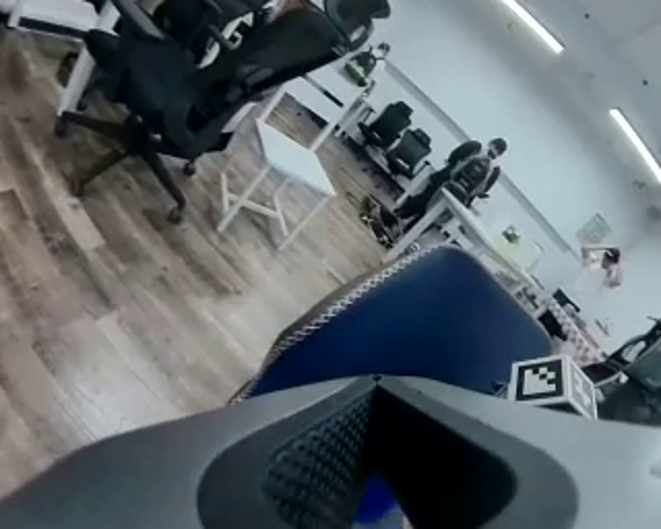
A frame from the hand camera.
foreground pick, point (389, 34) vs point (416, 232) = point (416, 232)
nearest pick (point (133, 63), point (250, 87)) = point (133, 63)
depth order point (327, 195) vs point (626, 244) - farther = point (626, 244)
